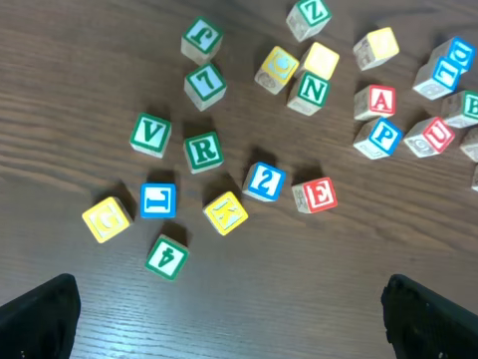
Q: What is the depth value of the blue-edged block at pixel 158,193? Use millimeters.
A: Estimated at 287 millimeters.
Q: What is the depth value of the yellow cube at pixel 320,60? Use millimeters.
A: Estimated at 325 millimeters.
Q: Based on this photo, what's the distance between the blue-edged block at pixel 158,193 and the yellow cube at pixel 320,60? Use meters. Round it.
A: About 0.21 meters, straight-line.
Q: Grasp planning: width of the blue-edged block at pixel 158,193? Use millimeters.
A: I'd say 30 millimeters.
